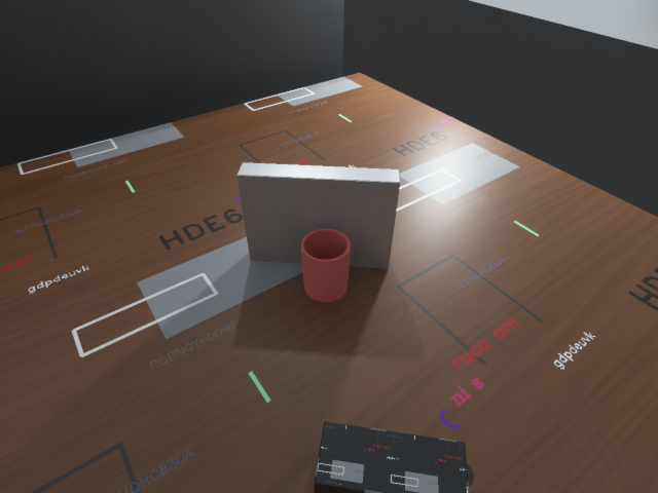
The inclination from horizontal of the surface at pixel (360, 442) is 0 deg.
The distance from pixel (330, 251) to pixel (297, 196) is 71 millimetres.
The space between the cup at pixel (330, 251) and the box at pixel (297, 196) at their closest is 7 millimetres.
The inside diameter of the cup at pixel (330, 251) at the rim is 43 millimetres.
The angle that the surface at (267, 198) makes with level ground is 90 deg.
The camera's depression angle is 42 deg.
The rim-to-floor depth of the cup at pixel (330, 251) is 51 millimetres.
